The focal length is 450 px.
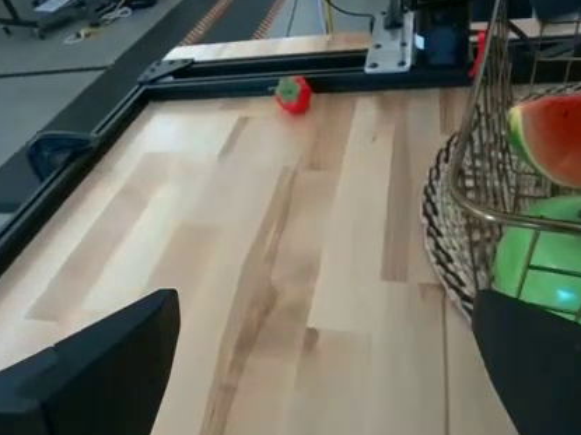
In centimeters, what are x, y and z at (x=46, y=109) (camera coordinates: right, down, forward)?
(-138.7, -61.3, 256.9)

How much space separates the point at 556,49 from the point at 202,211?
15.15 inches

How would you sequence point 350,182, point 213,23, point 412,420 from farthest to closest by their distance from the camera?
point 213,23 → point 350,182 → point 412,420

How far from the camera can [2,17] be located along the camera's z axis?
3798mm

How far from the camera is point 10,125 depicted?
2495mm

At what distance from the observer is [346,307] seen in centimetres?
30.0

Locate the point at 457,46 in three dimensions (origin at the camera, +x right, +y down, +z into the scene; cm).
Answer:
(17.3, -17.8, 47.6)

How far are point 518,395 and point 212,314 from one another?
9.78 inches

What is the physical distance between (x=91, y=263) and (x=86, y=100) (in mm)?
2462

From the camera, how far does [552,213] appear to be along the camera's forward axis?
0.247 meters

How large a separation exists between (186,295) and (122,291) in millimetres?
54

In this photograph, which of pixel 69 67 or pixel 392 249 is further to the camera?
pixel 69 67

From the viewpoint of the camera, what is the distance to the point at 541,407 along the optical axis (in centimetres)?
8.2

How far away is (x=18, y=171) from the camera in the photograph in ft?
6.922

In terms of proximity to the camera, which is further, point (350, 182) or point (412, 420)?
point (350, 182)

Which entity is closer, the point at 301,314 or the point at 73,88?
the point at 301,314

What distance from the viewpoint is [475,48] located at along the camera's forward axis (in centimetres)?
48.8

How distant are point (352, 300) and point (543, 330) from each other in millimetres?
225

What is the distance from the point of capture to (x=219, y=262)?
34.9 centimetres

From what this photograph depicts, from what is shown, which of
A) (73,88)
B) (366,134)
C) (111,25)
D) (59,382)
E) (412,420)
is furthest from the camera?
(111,25)

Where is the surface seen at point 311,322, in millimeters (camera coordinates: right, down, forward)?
(14, 69, 296)

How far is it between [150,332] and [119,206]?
1.192 feet

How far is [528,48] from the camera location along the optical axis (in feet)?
1.579
